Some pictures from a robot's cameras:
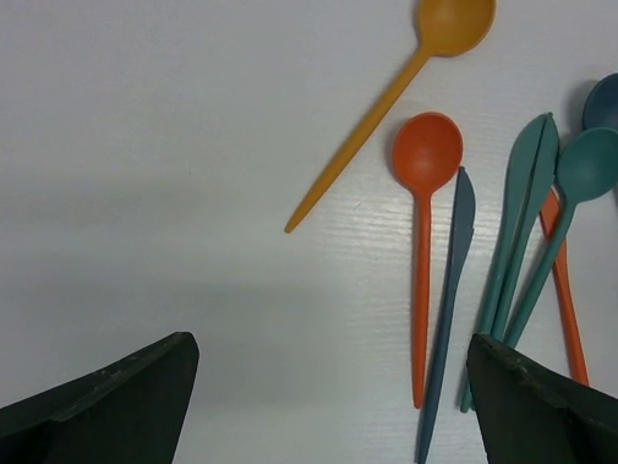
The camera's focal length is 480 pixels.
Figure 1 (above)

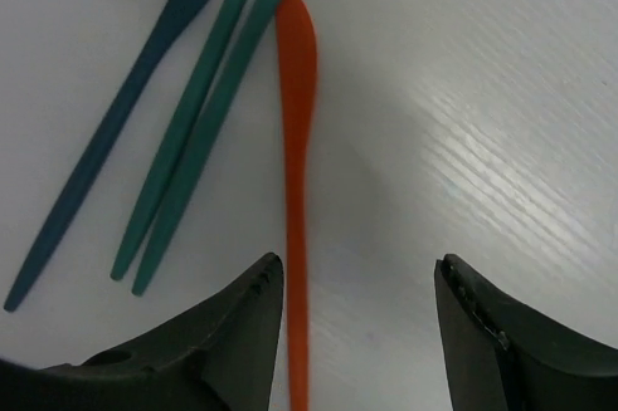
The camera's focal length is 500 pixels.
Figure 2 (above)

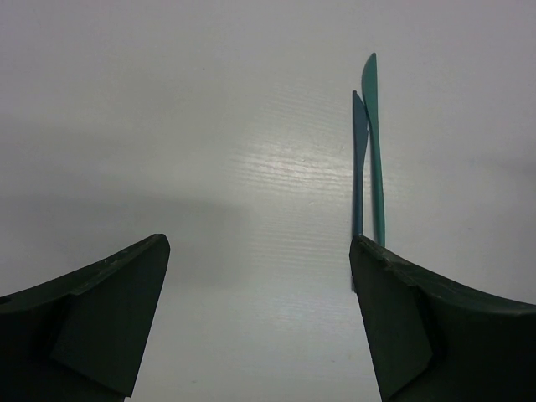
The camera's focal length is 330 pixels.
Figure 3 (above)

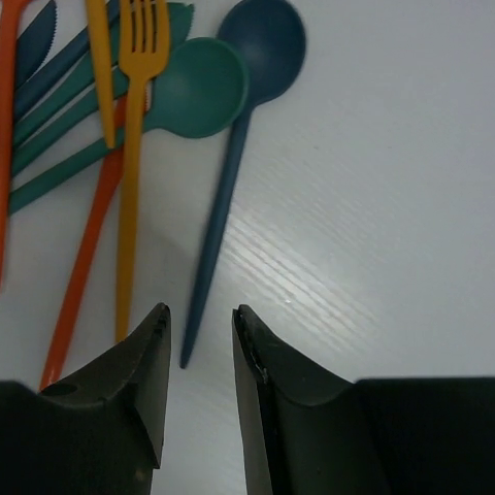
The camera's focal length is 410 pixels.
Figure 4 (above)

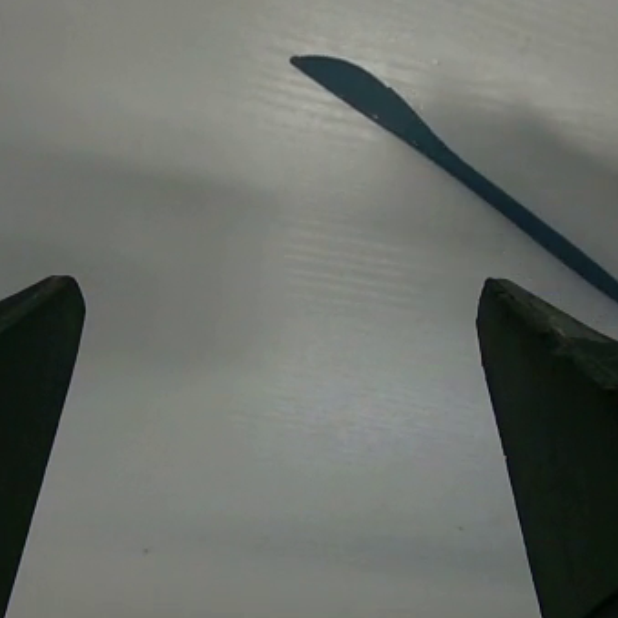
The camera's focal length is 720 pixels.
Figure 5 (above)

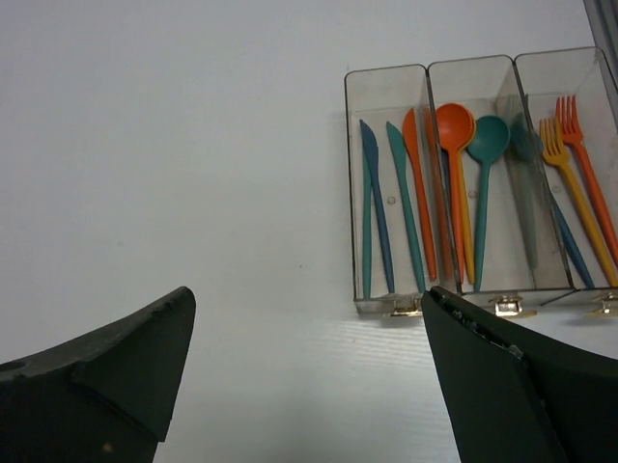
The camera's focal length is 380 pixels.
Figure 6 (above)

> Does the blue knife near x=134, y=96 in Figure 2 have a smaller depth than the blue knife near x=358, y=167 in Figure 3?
Yes
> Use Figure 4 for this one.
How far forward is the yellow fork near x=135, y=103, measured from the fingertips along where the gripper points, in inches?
3.3
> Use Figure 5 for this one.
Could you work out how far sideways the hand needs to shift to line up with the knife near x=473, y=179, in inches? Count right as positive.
2.8
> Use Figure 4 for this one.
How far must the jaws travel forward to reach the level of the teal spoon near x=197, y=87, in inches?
3.6
